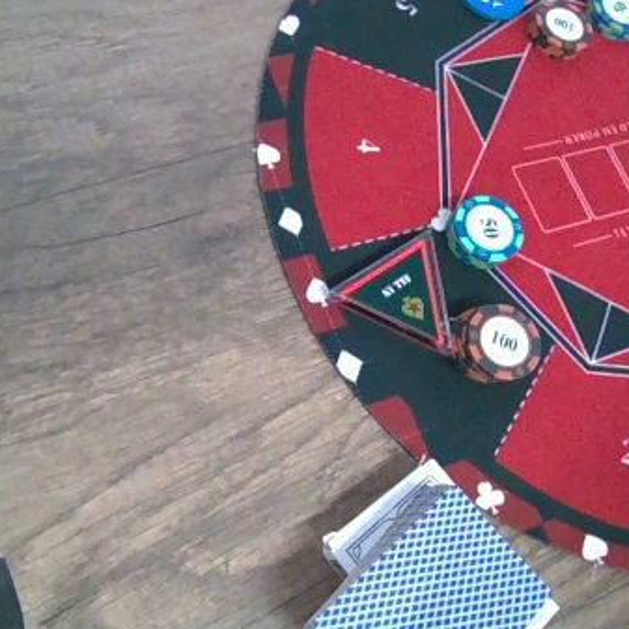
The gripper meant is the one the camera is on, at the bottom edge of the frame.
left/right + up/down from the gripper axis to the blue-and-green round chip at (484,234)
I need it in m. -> right: 0.070, then down: 0.047
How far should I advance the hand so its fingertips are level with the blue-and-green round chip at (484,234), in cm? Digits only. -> 31.2
